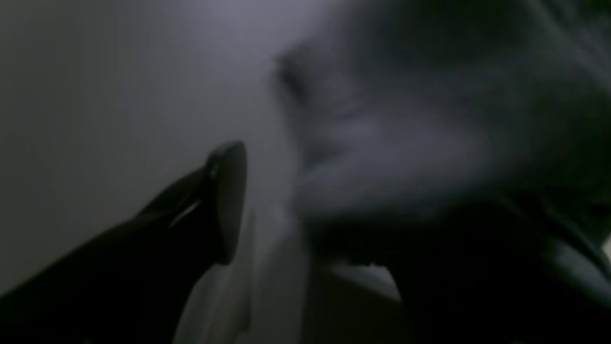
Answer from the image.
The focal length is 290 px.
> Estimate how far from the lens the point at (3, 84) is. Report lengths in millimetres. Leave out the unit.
128
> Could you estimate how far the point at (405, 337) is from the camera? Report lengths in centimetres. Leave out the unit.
14.0
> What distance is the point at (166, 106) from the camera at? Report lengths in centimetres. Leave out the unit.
13.6
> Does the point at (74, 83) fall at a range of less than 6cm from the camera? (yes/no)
No.
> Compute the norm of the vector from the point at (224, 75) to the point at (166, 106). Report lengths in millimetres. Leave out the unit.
31
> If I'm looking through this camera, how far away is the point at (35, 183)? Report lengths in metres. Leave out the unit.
0.127
